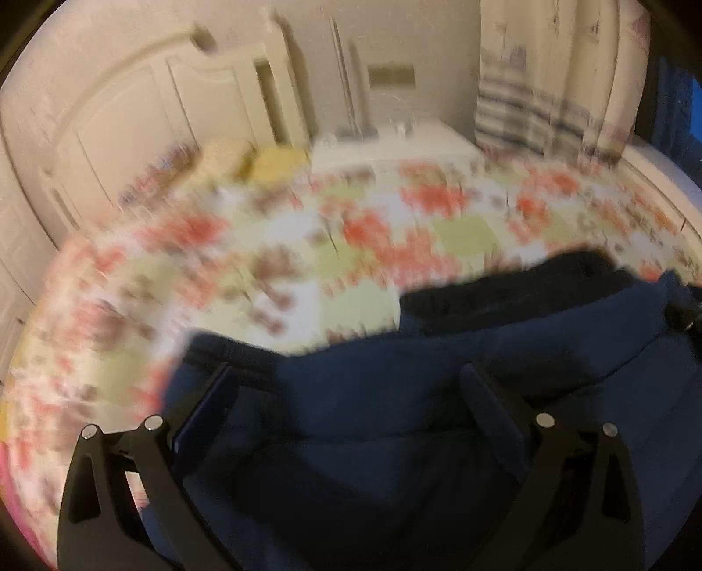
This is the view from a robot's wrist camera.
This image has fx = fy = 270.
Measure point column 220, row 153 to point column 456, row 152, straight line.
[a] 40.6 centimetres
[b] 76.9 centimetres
b
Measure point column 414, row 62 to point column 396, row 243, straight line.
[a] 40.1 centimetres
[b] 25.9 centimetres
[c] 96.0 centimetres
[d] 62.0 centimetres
c
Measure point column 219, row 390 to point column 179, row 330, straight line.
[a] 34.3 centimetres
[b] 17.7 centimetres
b
